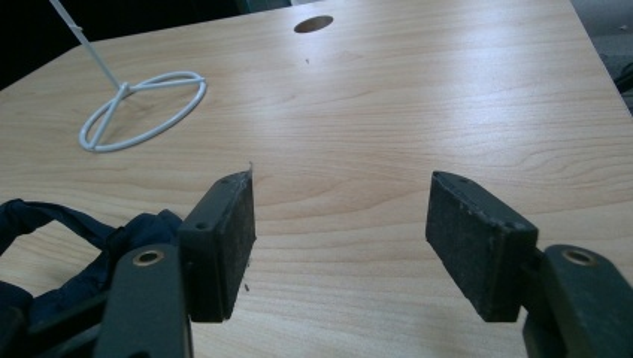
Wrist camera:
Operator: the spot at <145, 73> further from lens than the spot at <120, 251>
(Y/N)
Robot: Y
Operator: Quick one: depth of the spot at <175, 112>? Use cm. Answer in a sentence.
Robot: Along the camera's viewing axis, the spot at <175, 112> is 31.6cm out.
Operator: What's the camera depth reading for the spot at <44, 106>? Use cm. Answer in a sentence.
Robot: Relative to the camera, the spot at <44, 106> sits at a depth of 43.2cm.
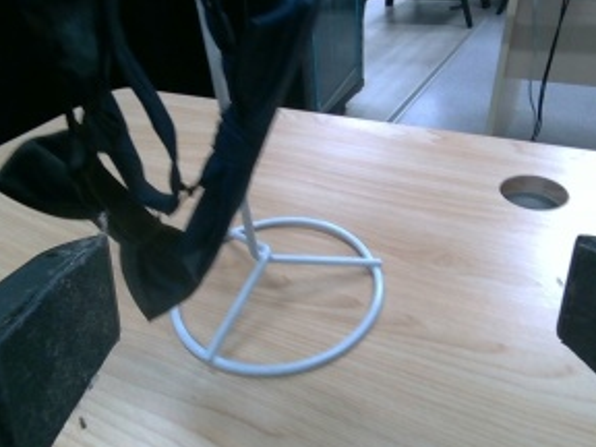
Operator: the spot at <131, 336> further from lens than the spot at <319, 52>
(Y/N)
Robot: N
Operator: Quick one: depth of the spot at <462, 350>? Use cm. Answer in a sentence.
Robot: Along the camera's viewing axis, the spot at <462, 350> is 24.3cm out.
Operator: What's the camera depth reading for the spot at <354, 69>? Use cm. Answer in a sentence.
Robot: Relative to the camera, the spot at <354, 69> sits at a depth of 194.5cm.
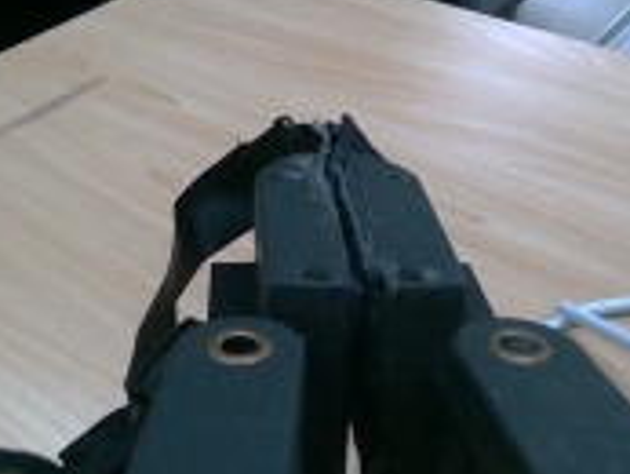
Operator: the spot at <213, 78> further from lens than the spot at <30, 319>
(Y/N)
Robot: Y
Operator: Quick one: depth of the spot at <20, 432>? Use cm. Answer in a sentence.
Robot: Along the camera's viewing axis, the spot at <20, 432> is 26.0cm out.
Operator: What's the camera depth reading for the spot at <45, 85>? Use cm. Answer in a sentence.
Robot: Relative to the camera, the spot at <45, 85> sits at a depth of 42.9cm.
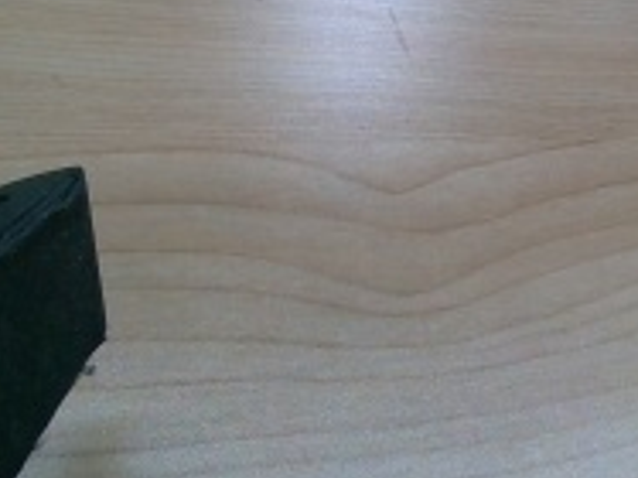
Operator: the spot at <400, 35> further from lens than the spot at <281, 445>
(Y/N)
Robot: Y
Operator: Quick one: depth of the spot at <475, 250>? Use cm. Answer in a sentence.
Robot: Along the camera's viewing axis, the spot at <475, 250> is 14.5cm out.
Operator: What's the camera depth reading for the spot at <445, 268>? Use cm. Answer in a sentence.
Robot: Relative to the camera, the spot at <445, 268> sits at a depth of 14.1cm.
